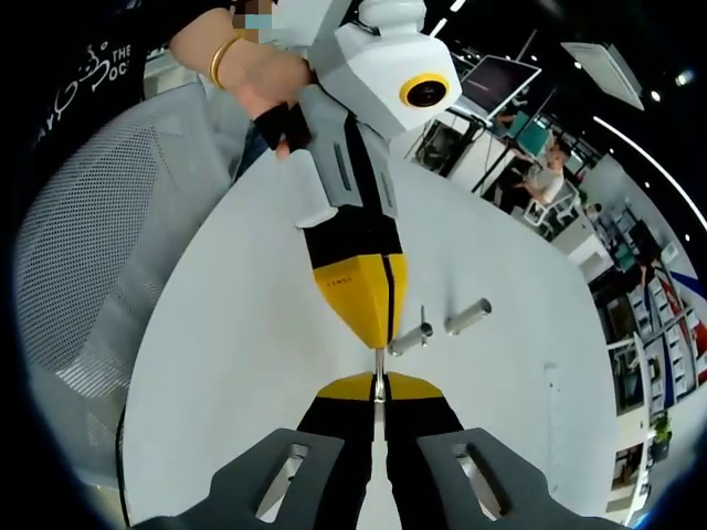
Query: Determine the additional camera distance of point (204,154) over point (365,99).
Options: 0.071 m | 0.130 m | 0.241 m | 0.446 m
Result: 0.130 m
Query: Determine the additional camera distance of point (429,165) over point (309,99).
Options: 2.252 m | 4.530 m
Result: 2.252 m
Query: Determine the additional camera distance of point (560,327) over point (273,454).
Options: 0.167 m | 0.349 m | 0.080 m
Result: 0.349 m
